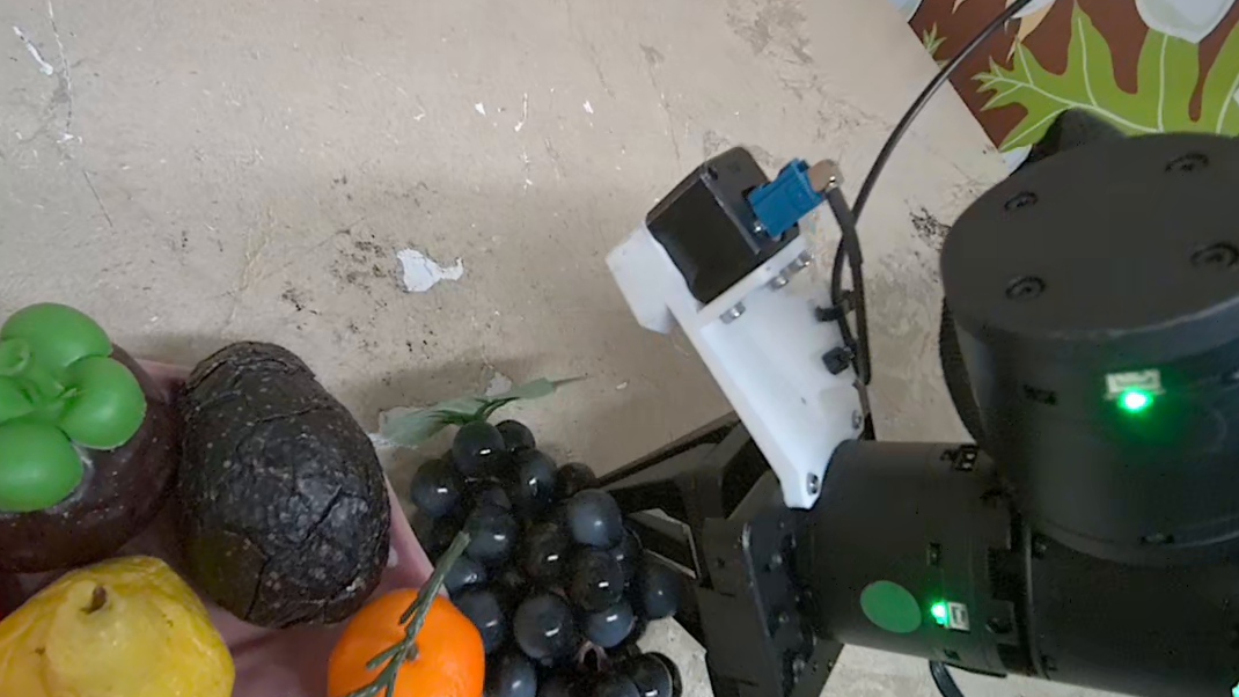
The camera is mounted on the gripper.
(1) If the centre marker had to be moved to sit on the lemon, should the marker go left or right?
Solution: Left.
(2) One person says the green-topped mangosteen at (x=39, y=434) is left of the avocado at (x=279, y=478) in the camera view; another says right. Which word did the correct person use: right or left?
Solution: Left.
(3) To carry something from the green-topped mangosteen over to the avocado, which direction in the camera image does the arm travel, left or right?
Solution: Right.
